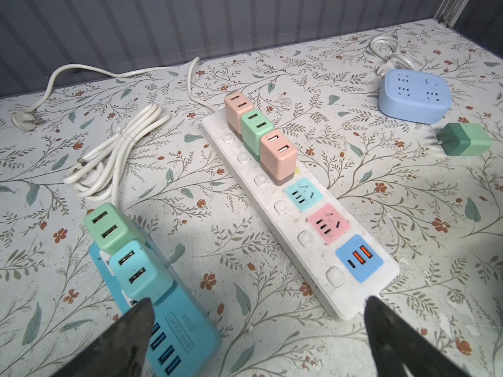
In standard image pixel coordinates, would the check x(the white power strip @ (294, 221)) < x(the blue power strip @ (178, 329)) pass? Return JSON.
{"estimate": "no"}

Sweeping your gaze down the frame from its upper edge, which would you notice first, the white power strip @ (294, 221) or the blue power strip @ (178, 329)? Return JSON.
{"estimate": "the white power strip"}

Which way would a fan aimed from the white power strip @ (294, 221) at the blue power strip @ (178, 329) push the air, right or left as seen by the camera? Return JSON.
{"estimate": "left"}

